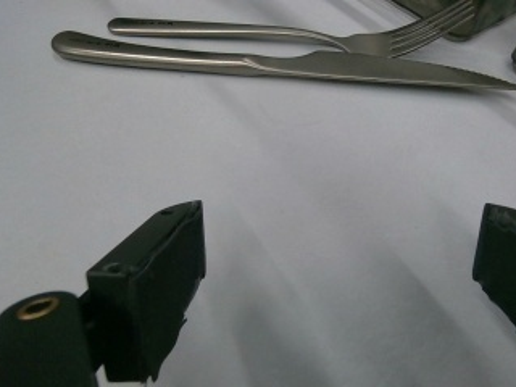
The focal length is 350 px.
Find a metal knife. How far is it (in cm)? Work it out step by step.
Pixel: (323, 65)
Edges: (52, 45), (505, 80)
Apparent span = √((505 − 52)² + (80 − 45)²) = 454 px
Actual span ≈ 22.4 cm
Depth = focal length × actual span / apparent span = 350 × 22.4 / 454 = 17.3 cm
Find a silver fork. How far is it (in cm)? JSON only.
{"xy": [391, 44], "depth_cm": 18.0}
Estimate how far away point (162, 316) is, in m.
0.066
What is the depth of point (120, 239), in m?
0.123
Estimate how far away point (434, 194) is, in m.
0.134
